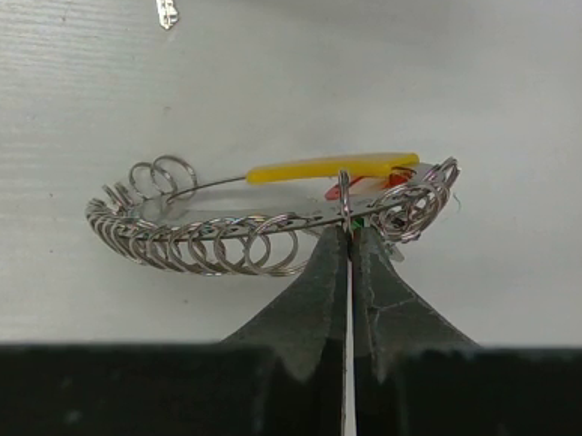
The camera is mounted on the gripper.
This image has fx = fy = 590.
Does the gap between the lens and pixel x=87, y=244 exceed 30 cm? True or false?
False
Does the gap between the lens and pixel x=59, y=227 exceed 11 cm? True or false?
True
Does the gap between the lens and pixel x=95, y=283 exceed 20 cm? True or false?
True
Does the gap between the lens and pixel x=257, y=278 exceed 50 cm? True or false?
False
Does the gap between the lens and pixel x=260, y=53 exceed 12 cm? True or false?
True
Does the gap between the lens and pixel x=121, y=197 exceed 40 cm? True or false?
False
